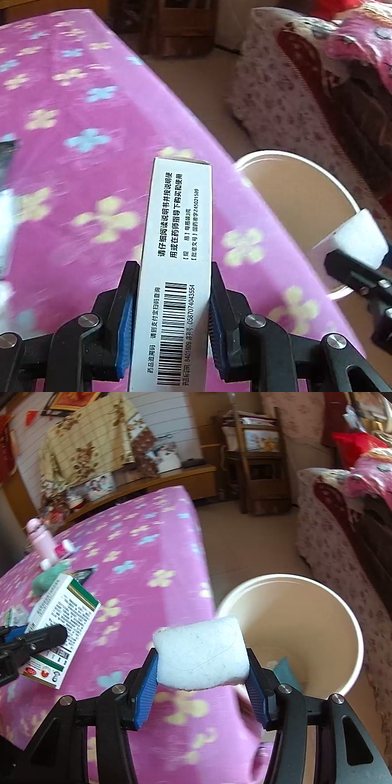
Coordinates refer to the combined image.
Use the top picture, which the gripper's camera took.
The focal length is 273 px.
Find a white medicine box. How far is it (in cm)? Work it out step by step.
Pixel: (174, 271)
Edges: (139, 279), (210, 285)
Span in pixels = √((210 − 139)² + (285 − 279)²) = 71 px
Real span ≈ 2.7 cm
Depth = focal length × real span ÷ span in pixels = 273 × 2.7 ÷ 71 = 10.4 cm
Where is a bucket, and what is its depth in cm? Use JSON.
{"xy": [289, 164], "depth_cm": 44.8}
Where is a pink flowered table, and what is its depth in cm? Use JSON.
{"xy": [68, 94], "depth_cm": 31.5}
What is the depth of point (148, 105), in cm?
31.9
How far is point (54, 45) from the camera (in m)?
0.404
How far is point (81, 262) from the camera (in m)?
0.196
